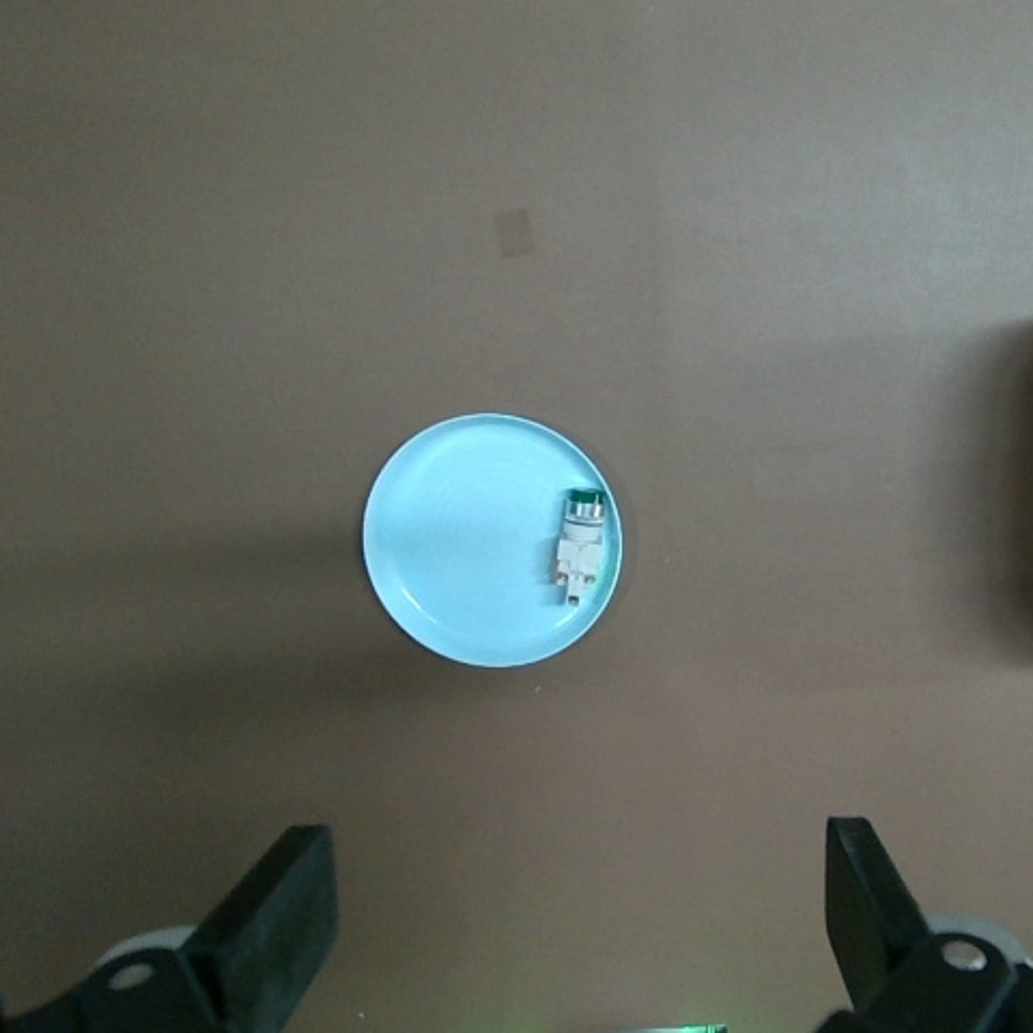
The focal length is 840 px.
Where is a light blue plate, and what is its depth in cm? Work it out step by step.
Pixel: (465, 504)
Edge pixels: (378, 482), (607, 597)
Apparent size = √((607 - 378)² + (597 - 482)²) = 256 px
True size ≈ 18.3 cm
Distance = focal length × true size / apparent size = 840 × 18.3 / 256 = 60.0 cm
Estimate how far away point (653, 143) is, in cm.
55.7
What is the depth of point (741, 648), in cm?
62.7
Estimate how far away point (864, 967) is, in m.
0.123
